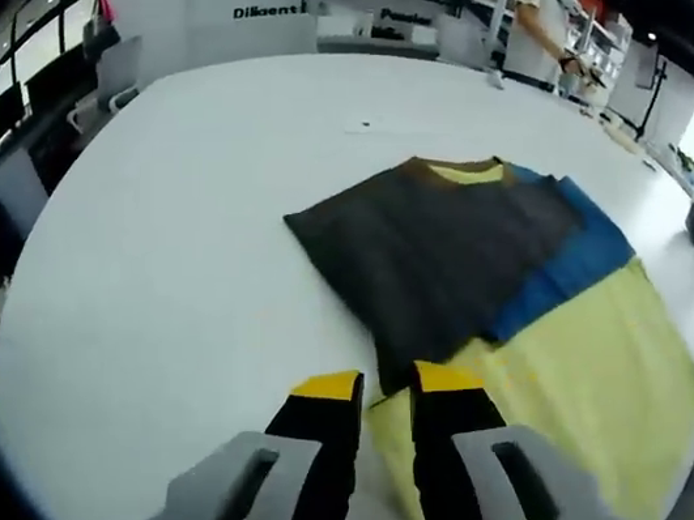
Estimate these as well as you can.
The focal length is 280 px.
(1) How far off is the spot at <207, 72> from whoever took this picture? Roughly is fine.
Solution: approximately 0.55 m
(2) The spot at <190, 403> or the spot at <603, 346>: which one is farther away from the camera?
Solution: the spot at <603, 346>
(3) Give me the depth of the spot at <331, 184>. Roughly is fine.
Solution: approximately 0.23 m
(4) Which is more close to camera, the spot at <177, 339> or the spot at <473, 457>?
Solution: the spot at <473, 457>
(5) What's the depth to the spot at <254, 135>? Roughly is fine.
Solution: approximately 0.29 m
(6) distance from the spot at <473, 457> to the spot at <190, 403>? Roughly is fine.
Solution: approximately 0.14 m
